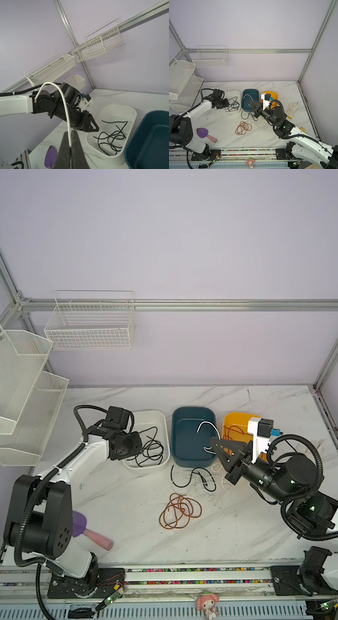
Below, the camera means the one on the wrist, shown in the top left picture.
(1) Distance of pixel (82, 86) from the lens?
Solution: Approximately 72.9 centimetres.
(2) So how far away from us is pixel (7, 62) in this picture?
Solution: Roughly 51.9 centimetres.
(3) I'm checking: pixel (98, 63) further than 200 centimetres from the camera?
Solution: No.
